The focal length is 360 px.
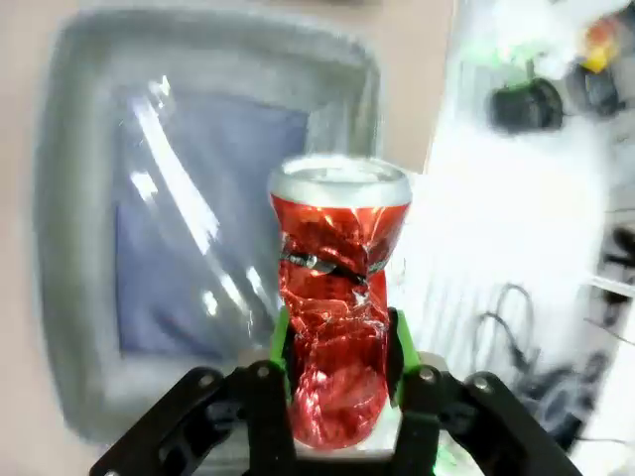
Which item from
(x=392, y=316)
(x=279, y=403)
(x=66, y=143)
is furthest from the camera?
(x=66, y=143)

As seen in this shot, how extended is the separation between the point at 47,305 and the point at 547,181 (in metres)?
0.682

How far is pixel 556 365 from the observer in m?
0.589

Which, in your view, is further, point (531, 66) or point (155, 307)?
point (531, 66)

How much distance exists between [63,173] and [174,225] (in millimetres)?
105

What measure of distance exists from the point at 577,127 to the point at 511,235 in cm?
26.9

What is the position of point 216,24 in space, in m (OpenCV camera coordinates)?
(-0.062, -0.134, 0.187)

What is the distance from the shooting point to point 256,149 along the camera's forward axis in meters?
0.289

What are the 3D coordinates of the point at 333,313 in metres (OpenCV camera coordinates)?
(0.006, 0.025, 0.125)

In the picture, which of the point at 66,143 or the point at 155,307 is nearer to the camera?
the point at 66,143

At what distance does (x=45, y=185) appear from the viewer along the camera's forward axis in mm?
179

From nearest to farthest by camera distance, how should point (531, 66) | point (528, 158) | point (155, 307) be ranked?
1. point (155, 307)
2. point (531, 66)
3. point (528, 158)

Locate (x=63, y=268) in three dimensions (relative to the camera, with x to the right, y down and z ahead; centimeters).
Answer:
(-18.3, 1.8, 21.4)

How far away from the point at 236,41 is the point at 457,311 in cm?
48.1

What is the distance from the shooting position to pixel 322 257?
11.8 centimetres

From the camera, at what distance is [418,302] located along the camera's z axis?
50.8 cm

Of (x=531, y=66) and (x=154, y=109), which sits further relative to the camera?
(x=531, y=66)

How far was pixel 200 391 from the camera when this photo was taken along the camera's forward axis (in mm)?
98

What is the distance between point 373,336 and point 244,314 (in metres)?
0.199

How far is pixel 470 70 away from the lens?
469 mm

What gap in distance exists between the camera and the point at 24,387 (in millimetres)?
280

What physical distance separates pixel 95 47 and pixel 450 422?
29.2 cm

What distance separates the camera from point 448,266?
1.670 feet
